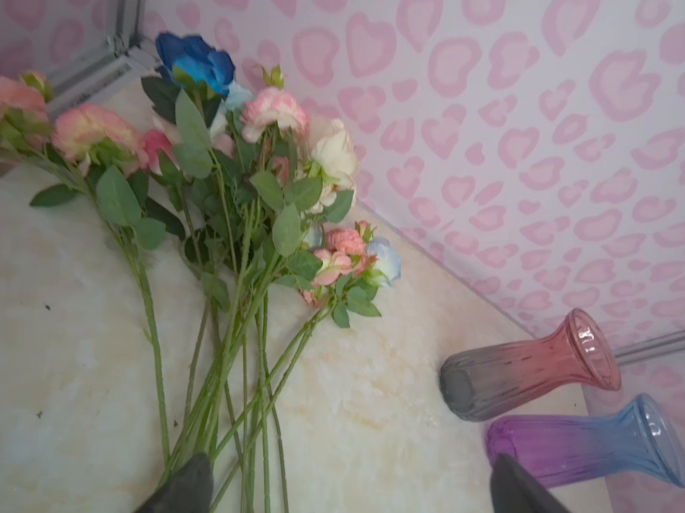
quick check: the vase seen at column 493, row 378 left or right of the tool tip
Right
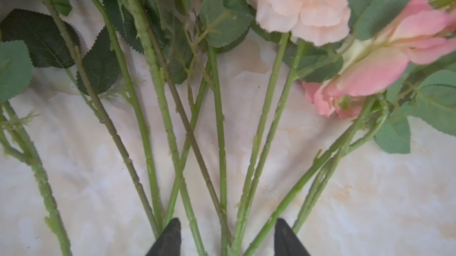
quick check: the green stem seen at column 144, row 129 left or right of the tool tip
Left
